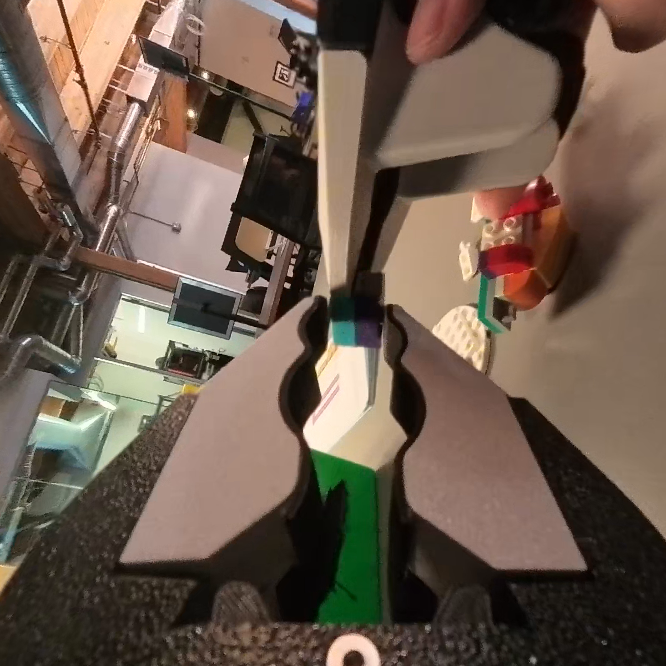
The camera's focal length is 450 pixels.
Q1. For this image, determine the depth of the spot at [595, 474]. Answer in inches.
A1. Close to 2.9 inches.

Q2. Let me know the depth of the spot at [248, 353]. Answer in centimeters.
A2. I'd say 10.8 centimeters.

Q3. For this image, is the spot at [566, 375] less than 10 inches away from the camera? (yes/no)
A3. yes

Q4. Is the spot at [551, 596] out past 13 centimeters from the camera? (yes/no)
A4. no

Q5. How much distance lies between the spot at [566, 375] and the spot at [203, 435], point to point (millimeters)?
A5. That's roughly 125 millimeters.

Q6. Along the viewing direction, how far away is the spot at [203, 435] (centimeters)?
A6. That's 8.5 centimeters.

